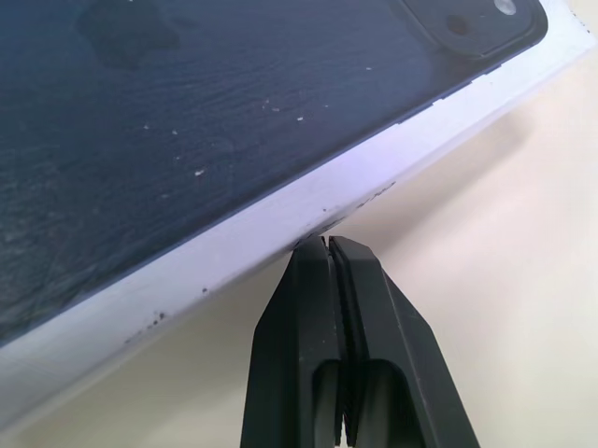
| range the spot at pixel (389, 345) to the spot at pixel (269, 206) (mm) | 36 |
| point-to-point distance the spot at pixel (261, 325)–the spot at pixel (291, 91) (mm) | 57 |
| sensor-to-spot at pixel (143, 198) distance (mm) | 73 |
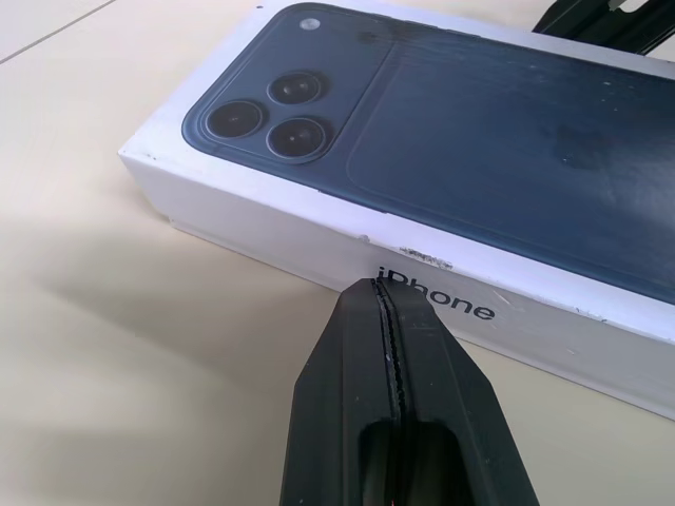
| range the spot at pixel (423, 156) to the spot at pixel (507, 239) (mm) | 29 |
| point-to-point distance the spot at pixel (217, 77)–the spot at pixel (311, 256) (mm) | 60 |
| sensor-to-spot at pixel (464, 63) distance (mm) | 119 |
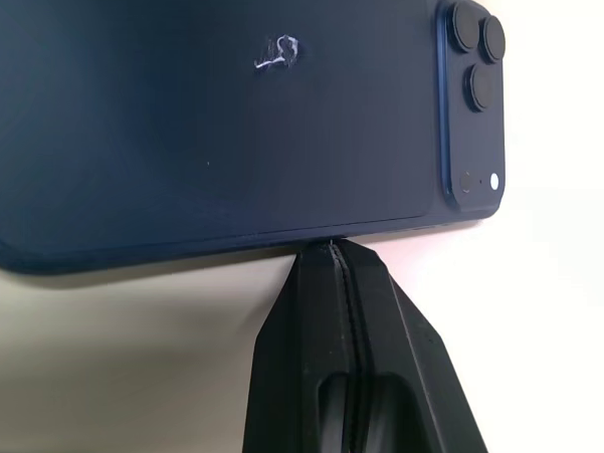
| range the spot at pixel (414, 223) to the spot at pixel (401, 206) (mm) | 8 |
| point-to-point distance the spot at pixel (47, 336)–the spot at pixel (57, 203) (mm) | 27 |
| sensor-to-spot at pixel (318, 235) distance (mm) | 89 |
